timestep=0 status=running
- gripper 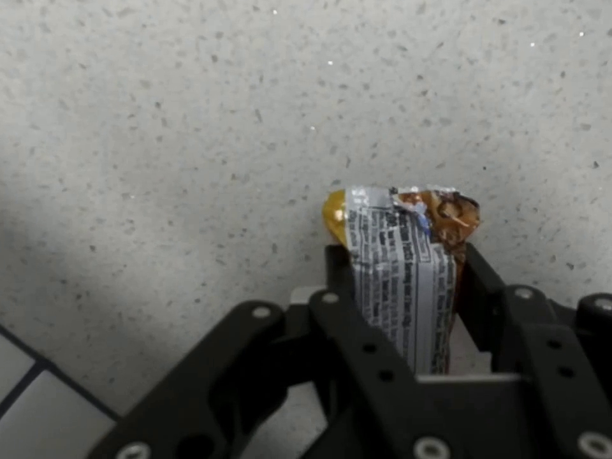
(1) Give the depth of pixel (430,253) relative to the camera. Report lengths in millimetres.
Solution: The camera is 147mm from pixel (430,253).
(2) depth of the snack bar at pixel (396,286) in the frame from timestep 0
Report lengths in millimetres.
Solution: 148mm.
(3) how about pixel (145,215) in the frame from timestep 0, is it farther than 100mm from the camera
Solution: Yes
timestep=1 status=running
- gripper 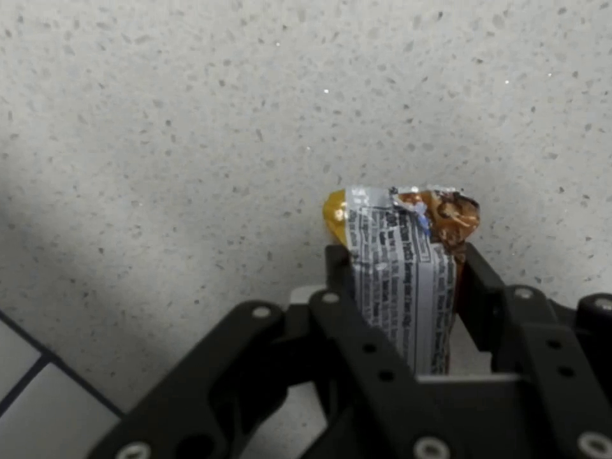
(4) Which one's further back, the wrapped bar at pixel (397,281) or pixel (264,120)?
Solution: Pixel (264,120) is further.
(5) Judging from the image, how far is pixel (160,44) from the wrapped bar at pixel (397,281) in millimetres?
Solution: Somewhere around 118mm.
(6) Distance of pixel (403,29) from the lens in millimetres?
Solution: 156mm.
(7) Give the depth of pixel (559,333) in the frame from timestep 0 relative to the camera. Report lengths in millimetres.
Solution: I'd say 98mm.
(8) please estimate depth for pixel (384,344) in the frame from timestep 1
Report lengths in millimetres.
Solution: Depth: 98mm.
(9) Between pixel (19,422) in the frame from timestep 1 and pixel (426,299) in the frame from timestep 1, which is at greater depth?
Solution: Pixel (19,422) in the frame from timestep 1, it's more distant.
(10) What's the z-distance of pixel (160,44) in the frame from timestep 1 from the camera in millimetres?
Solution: Looks like 167mm.
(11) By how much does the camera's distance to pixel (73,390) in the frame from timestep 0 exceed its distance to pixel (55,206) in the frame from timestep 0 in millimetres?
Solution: 42mm, approximately.
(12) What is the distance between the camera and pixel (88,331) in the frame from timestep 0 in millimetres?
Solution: It's 213mm away.
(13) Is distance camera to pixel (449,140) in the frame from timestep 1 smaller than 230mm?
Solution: Yes
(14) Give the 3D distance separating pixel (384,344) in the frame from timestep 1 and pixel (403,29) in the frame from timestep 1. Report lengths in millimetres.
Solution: That's roughly 110mm.
